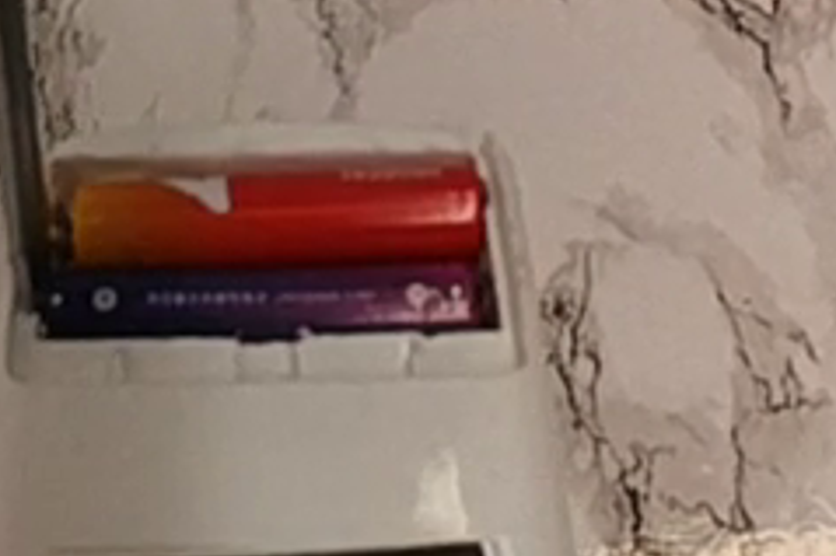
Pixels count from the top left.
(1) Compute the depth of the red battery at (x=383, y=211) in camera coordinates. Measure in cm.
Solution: approx. 12.2 cm
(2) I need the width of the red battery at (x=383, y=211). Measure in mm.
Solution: approx. 10 mm
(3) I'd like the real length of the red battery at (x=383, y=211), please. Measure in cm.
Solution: approx. 4.3 cm
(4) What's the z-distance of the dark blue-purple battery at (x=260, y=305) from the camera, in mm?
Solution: approx. 115 mm
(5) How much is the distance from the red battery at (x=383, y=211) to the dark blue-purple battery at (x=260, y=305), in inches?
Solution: approx. 0.7 in
